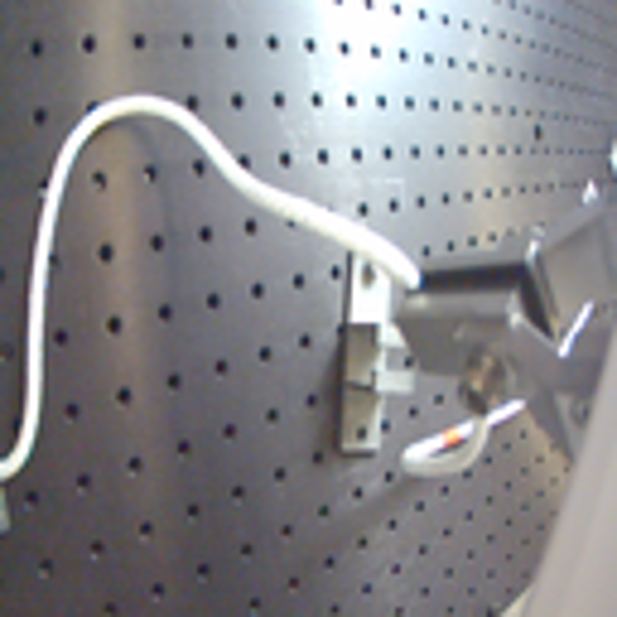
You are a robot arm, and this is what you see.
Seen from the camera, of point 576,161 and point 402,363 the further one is point 576,161.
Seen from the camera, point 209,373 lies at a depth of 24 centimeters.
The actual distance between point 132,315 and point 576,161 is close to 43 centimeters.
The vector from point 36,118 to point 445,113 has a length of 26 centimeters.
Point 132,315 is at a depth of 22 centimeters.
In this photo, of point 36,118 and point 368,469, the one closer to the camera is point 36,118.
